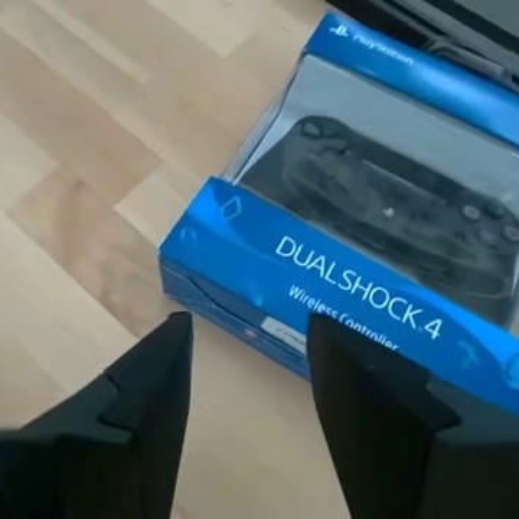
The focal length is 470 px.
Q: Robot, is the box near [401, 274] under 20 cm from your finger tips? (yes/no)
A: Yes.
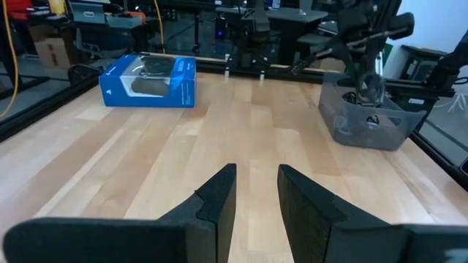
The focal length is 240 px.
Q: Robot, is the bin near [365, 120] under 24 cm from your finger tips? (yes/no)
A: No.
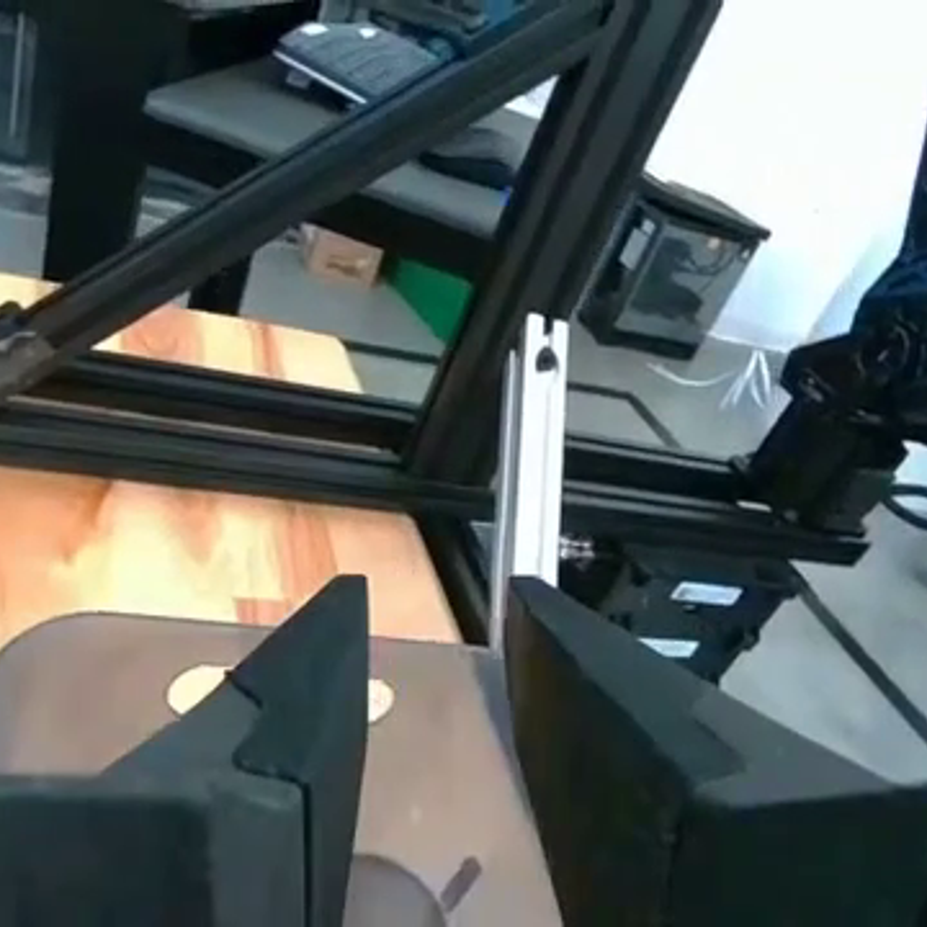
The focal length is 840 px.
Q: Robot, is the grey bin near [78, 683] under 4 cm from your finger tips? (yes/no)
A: No.
